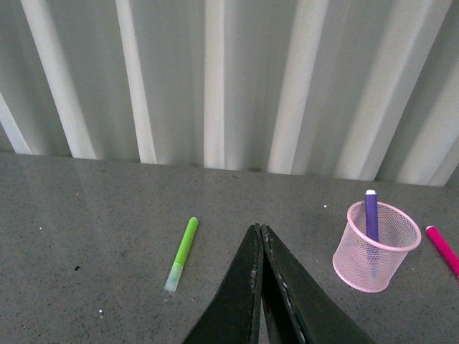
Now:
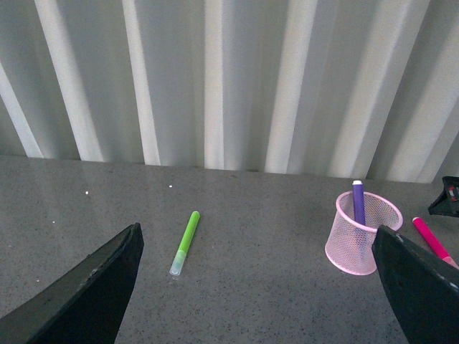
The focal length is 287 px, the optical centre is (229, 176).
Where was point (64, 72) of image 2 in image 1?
[51, 64]
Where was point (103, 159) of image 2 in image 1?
[96, 156]
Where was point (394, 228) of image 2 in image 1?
[412, 247]
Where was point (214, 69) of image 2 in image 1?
[214, 62]
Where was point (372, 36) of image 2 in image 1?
[390, 28]
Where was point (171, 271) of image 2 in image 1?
[166, 287]
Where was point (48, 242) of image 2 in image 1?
[33, 252]
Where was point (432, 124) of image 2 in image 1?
[450, 124]
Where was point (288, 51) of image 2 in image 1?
[296, 43]
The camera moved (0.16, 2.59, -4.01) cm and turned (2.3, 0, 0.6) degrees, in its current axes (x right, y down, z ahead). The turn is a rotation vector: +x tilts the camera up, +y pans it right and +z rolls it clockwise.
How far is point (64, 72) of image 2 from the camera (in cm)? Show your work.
In image 1: (51, 64)
Lens distortion: small
With the camera's turn undone = (51, 64) rotated by (-2.3, 0, -0.6) degrees = (52, 79)
Parallax in x = 52 − 64 = -12 px
Pixels from centre = 52 − 229 = -177 px
Depth = (focal length × move right − pixels from centre × move ahead) ÷ parallax = (287 × 0.16 − (-177) × (-4.01)) ÷ (-12) = (45.92 − 709.77) ÷ (-12) = -663.85 ÷ (-12) = 55.3 cm
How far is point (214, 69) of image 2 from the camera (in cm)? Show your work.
In image 1: (214, 62)
Lens distortion: small
With the camera's turn undone = (214, 62) rotated by (-2.3, 0, -0.6) degrees = (213, 75)
Parallax in y = 75 − 69 = 6 px, too small to triangulate
Depth by eye ≈ 55.1 cm
